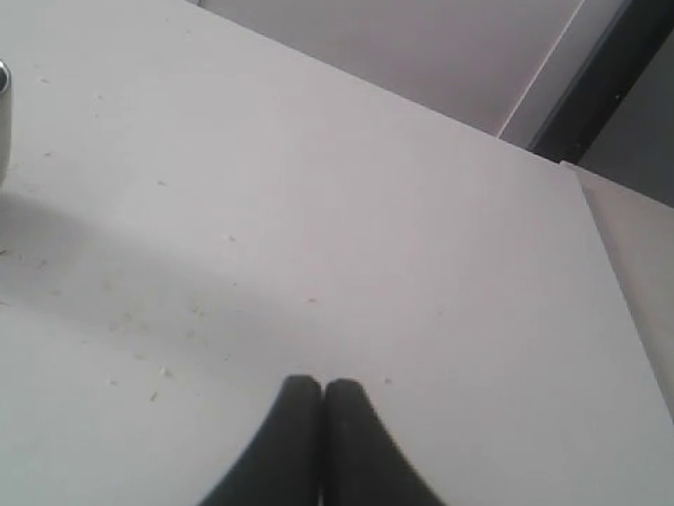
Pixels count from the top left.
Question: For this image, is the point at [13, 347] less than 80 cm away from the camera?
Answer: yes

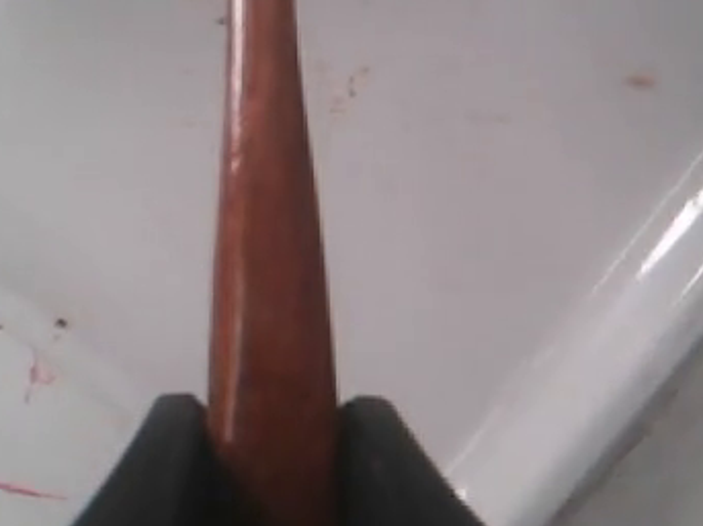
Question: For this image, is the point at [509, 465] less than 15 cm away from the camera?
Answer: no

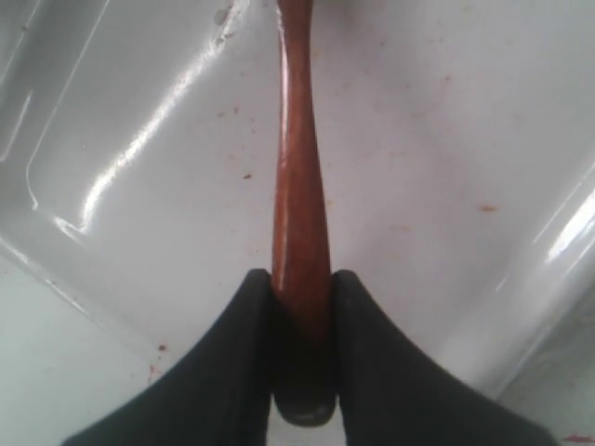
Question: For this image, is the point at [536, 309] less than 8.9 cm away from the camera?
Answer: no

